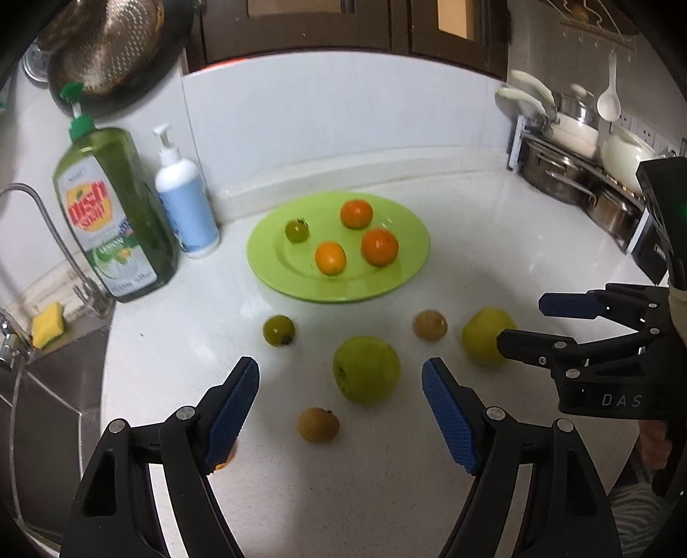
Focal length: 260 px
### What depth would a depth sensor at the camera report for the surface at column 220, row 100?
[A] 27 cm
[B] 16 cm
A

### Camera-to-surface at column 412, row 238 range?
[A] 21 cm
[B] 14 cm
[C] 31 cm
C

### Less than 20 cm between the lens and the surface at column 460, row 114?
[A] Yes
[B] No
B

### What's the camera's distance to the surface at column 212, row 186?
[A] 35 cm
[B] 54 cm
A

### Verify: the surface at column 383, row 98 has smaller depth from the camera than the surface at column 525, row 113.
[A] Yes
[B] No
A

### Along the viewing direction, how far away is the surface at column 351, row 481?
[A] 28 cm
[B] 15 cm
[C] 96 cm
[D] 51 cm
B

